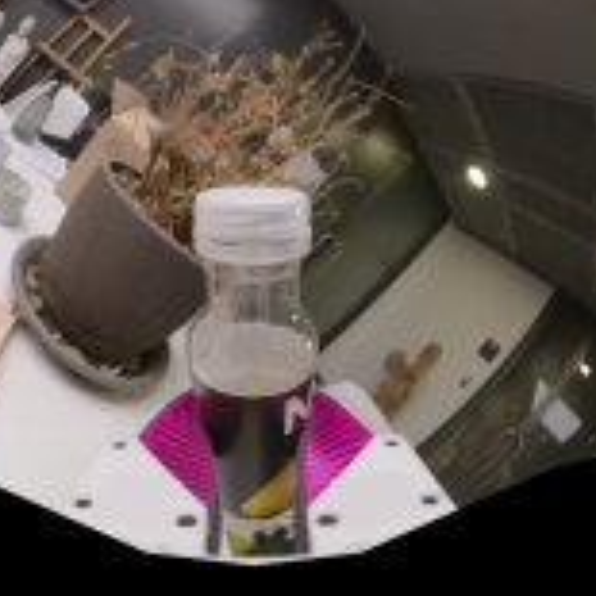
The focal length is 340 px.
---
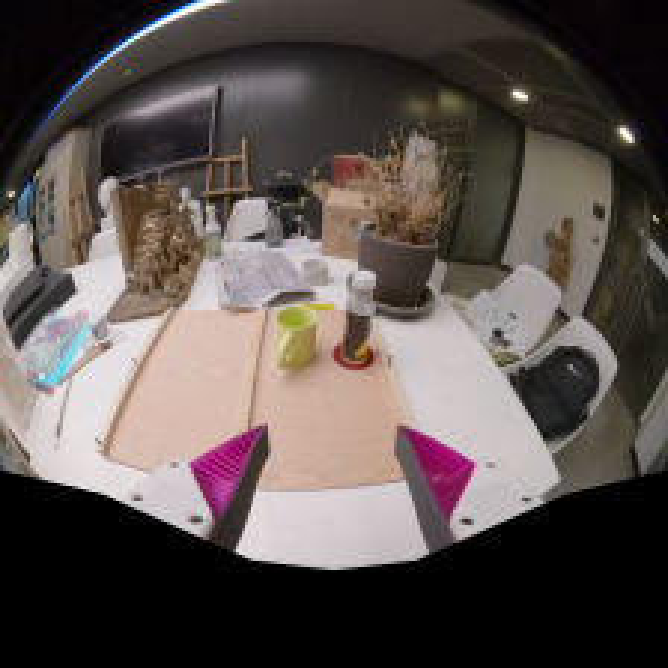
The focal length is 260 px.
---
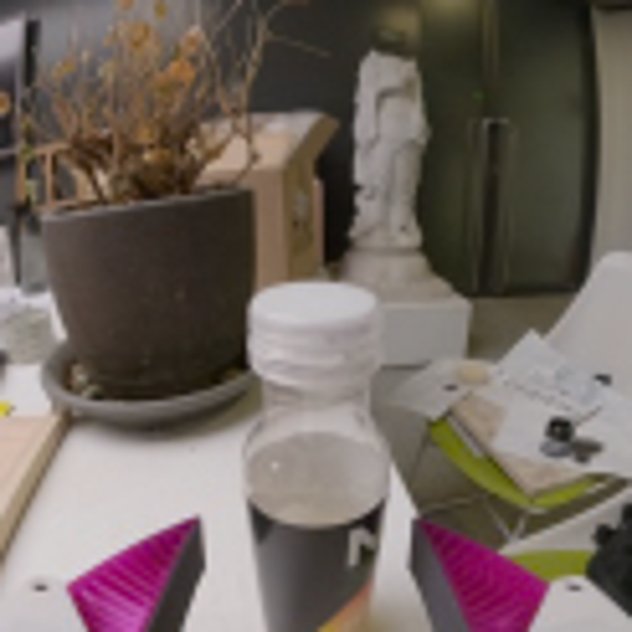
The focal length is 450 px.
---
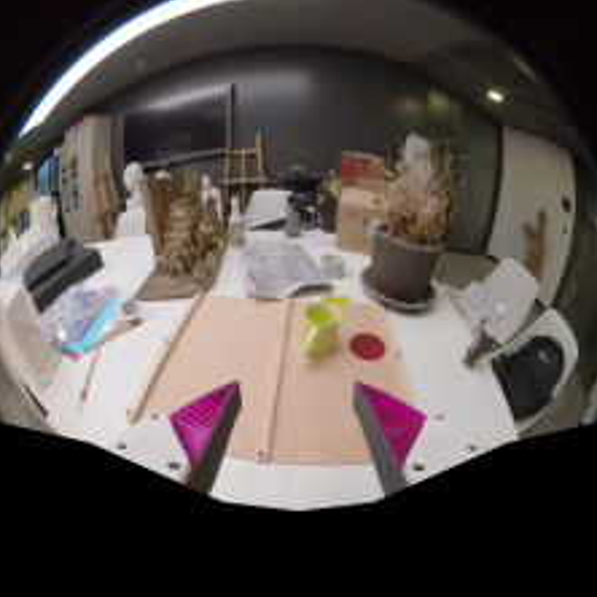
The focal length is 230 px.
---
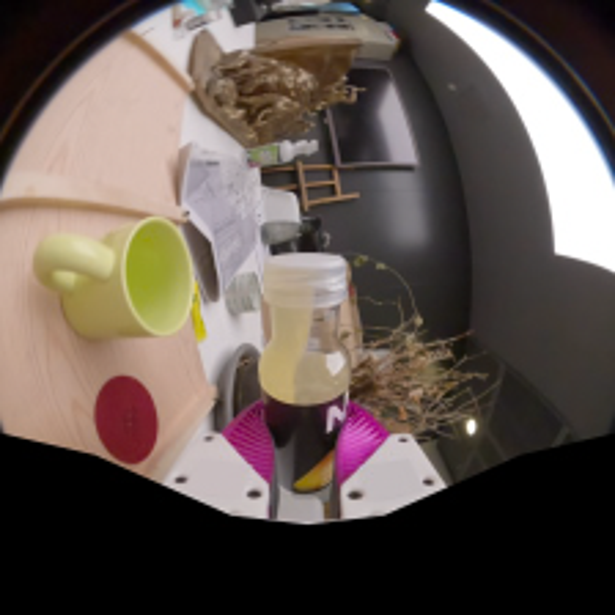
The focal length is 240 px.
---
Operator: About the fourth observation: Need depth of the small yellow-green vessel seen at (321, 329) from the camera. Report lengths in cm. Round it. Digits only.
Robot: 47
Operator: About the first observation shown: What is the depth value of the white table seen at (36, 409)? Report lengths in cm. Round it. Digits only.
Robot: 24
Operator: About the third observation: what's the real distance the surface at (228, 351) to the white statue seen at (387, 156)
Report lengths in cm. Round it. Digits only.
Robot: 185
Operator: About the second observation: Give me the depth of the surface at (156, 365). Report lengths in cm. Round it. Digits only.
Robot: 47
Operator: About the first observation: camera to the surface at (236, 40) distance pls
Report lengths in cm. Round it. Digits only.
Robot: 183
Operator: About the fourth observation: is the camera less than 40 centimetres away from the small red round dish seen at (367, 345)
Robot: no
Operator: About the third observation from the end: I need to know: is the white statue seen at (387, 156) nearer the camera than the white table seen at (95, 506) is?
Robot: no
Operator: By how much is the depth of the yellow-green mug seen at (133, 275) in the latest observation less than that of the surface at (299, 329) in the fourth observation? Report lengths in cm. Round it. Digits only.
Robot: 43
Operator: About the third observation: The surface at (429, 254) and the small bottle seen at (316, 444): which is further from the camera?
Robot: surface at (429, 254)
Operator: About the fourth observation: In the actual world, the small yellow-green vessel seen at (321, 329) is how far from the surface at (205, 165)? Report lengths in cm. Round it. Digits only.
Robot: 256
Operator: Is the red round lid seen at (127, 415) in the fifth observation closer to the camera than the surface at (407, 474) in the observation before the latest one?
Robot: no
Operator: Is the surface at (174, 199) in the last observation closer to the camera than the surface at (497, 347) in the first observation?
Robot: yes
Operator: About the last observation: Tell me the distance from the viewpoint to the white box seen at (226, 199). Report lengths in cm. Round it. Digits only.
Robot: 47
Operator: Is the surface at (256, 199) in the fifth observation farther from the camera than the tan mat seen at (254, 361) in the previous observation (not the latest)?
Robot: yes
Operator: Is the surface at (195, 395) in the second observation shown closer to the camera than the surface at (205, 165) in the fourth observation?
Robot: yes
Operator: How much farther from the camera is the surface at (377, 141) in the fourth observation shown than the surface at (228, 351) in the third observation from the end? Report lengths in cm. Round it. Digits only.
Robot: 163
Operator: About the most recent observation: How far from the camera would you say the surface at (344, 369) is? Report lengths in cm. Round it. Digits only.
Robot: 10
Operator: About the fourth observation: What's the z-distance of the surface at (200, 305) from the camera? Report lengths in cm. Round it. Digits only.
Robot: 66
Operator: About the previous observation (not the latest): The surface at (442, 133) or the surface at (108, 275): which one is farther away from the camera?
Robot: surface at (442, 133)
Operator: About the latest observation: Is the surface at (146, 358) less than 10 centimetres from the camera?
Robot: no
